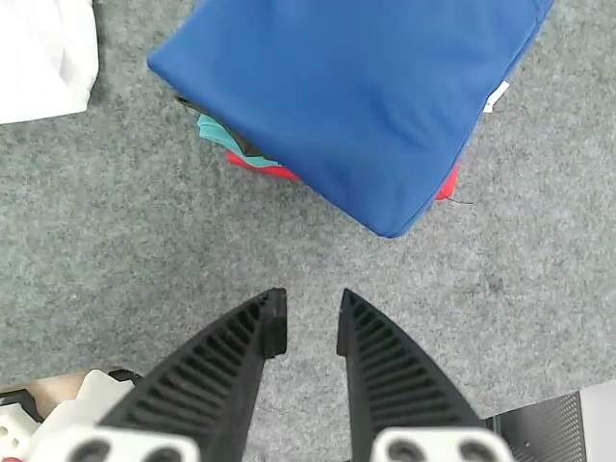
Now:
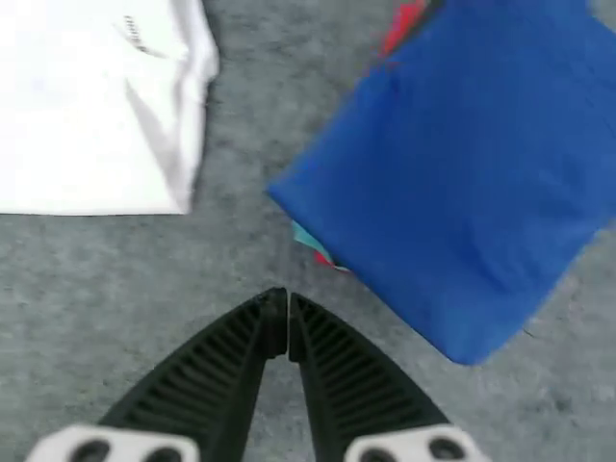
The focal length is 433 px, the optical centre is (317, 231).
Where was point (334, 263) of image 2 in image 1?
[247, 154]
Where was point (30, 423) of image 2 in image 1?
out of view
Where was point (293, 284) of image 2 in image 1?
[208, 192]
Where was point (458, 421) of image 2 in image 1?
[399, 313]
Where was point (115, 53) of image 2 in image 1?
out of view
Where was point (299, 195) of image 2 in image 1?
[189, 65]
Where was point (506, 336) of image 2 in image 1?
[428, 197]
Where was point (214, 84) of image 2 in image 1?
out of view
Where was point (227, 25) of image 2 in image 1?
out of view
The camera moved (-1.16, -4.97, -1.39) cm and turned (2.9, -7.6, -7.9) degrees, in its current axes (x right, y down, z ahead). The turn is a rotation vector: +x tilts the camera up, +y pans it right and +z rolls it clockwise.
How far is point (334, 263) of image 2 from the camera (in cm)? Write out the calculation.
In image 1: (247, 154)
Lens distortion: small
Without the rotation = (247, 154) rotated by (-2.9, 7.6, 7.9) degrees = (315, 172)
Parallax in y = 172 - 263 = -91 px
Pixels from centre = 172 - 231 = -59 px
Depth = (focal length * move down - pixels from centre * move ahead) / parallax = (433 * (-4.97) - (-59) * (-1.39)) / (-91) = (-2152.01 - 82.01) / (-91) = -2234.02 / (-91) = 24.5 cm
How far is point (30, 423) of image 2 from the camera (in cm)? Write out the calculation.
In image 1: out of view, so can't triangulate
Depth ≈ 25.2 cm
